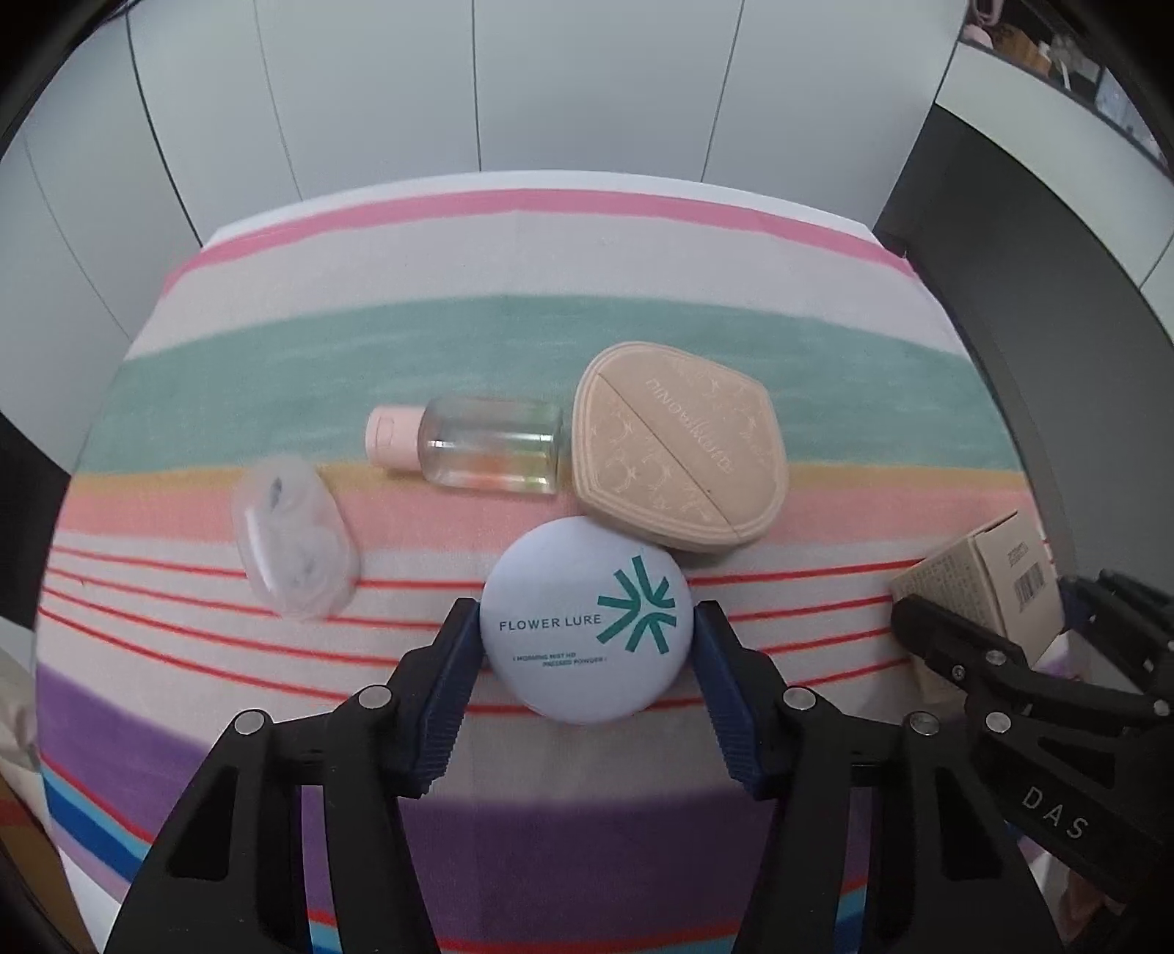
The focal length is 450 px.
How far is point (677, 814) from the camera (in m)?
0.10
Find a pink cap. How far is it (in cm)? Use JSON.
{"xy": [394, 438], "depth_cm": 12.5}
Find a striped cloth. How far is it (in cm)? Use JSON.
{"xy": [513, 346], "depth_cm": 17.2}
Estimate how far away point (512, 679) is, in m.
0.11
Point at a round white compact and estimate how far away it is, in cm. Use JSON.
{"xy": [585, 620], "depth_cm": 11.2}
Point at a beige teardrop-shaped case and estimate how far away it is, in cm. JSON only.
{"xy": [679, 448], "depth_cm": 11.9}
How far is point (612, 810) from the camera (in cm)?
10.4
